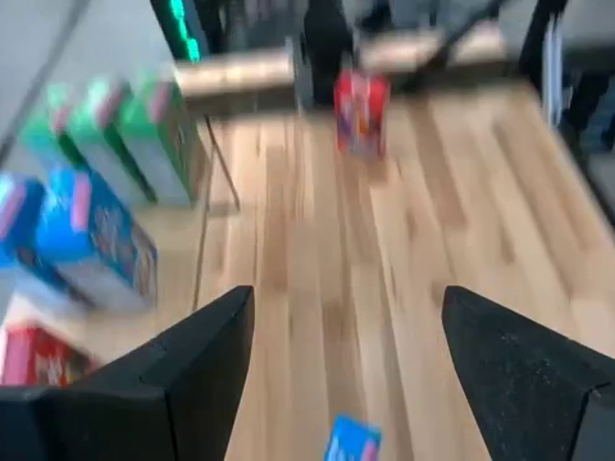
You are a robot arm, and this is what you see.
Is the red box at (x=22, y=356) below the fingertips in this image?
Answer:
Yes.
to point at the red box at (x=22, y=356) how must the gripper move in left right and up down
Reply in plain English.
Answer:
19.4 cm to the left and 10.4 cm down, then it's aligned.
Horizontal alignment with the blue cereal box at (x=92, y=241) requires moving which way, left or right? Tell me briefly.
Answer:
Pretty sure it's left.
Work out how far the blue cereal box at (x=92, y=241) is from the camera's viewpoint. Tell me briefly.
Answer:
Depth: 32.0 cm.
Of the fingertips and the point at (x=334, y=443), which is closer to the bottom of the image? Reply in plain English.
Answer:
The point at (x=334, y=443) is closer to the bottom edge than the fingertips.
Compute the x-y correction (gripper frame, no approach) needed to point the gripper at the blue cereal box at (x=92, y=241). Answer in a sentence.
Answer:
It's 18.4 cm to the left and 5.9 cm down in the gripper's frame.
